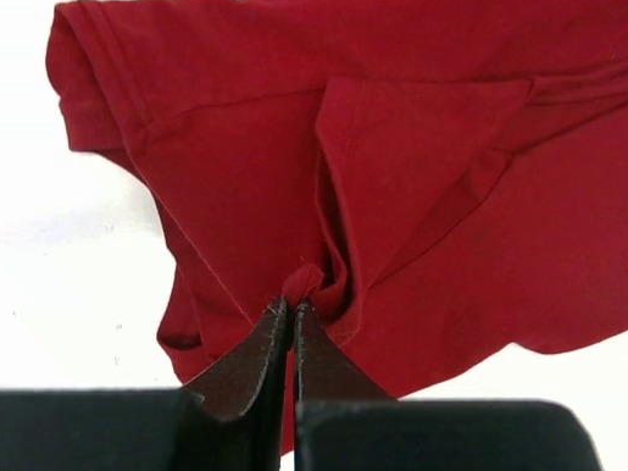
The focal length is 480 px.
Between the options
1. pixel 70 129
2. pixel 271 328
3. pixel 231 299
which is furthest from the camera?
pixel 231 299

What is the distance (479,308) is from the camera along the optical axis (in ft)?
0.96

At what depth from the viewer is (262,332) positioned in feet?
0.41

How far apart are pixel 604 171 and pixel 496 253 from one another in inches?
3.15

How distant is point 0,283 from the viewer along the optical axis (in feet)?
0.90

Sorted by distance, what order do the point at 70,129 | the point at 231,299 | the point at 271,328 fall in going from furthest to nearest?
1. the point at 231,299
2. the point at 70,129
3. the point at 271,328

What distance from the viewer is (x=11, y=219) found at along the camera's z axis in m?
0.27

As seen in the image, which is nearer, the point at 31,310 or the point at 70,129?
the point at 70,129

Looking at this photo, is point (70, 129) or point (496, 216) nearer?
point (70, 129)

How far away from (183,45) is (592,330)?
0.30 metres

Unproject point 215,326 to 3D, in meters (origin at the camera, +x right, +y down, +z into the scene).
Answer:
(-0.058, 0.053, 0.276)

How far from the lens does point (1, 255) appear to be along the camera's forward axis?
0.27 meters

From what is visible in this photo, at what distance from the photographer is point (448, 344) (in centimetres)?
29.7

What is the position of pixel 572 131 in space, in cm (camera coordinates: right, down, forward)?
(15.2, -6.1, 27.8)

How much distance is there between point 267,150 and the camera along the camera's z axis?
27.6cm

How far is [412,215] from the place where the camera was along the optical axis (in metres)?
0.26

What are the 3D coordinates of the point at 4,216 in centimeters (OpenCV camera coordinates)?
(-17.6, -1.1, 26.9)

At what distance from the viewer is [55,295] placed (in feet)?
0.92

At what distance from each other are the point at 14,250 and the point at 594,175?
34.5cm

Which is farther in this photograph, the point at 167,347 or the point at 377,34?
the point at 167,347

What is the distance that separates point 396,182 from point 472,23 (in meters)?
0.09

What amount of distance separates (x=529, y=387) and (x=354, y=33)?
0.25 meters

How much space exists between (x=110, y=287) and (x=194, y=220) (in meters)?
0.07
